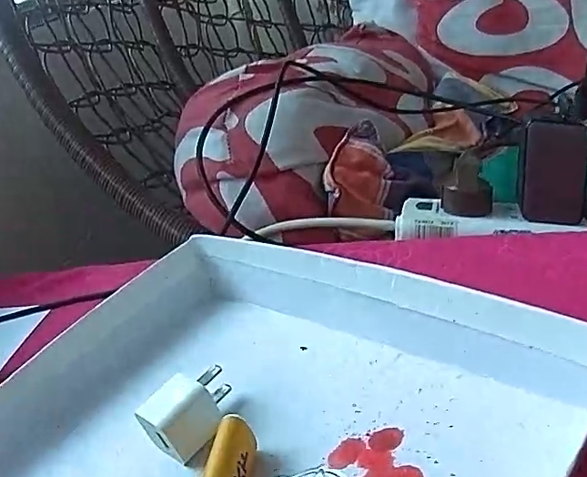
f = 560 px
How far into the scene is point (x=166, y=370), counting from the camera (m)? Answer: 0.298 m.
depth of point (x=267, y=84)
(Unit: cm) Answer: I'd say 44.6 cm.
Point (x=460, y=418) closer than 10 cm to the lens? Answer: No.
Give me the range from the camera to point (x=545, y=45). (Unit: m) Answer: It's 0.600 m away.
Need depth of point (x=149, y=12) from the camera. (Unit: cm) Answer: Depth: 58.9 cm.
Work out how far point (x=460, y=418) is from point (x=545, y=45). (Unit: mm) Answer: Approximately 551 mm.
